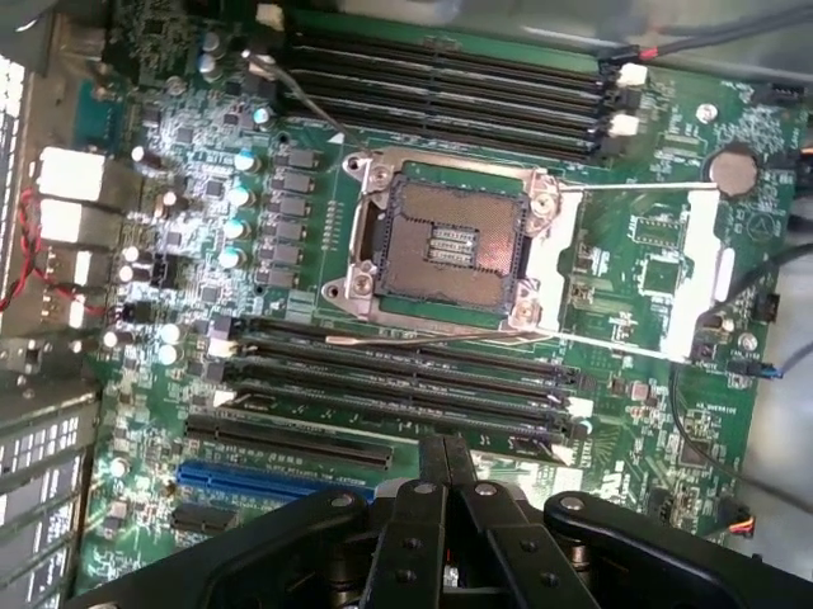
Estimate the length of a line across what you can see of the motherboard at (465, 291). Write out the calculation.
Real size ~ 28.5 cm
Edges: (111, 295), (771, 289)
Size in the image = sqrt((771 - 111)**2 + (295 - 289)**2) = 660 px
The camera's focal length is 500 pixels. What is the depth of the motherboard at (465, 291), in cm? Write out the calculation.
Distance from the camera = focal length * real size / size in the image = 500 * 28.5 / 660 = 21.6 cm
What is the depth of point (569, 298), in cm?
21.5
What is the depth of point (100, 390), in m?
0.22
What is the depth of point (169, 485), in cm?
21.7
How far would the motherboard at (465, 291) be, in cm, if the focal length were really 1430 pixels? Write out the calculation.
Distance from the camera = focal length * real size / size in the image = 1430 * 28.5 / 660 = 61.8 cm
